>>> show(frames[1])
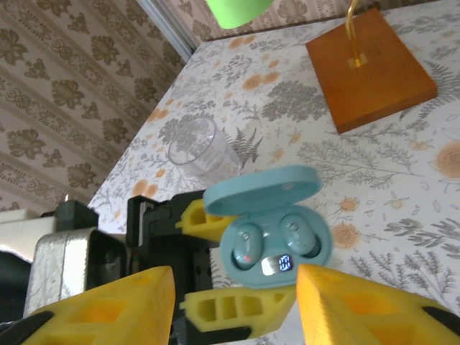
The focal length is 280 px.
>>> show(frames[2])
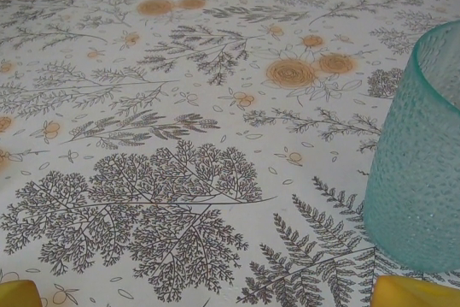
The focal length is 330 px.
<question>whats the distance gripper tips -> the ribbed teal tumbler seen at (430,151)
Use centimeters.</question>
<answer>8.9 cm.</answer>
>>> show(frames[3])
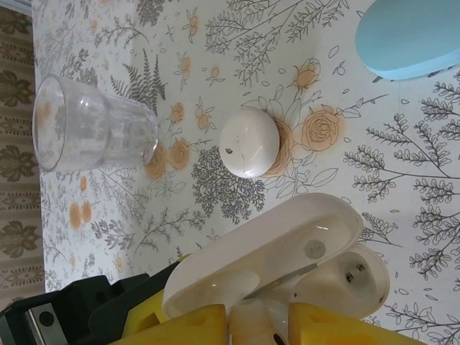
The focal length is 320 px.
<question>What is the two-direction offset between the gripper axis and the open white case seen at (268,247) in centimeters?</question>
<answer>0.3 cm right, 2.5 cm up.</answer>
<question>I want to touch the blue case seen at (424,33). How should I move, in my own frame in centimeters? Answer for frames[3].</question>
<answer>7.7 cm right, 7.8 cm up, 9.2 cm forward.</answer>
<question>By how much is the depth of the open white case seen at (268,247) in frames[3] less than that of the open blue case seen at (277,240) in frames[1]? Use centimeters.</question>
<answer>6.2 cm.</answer>
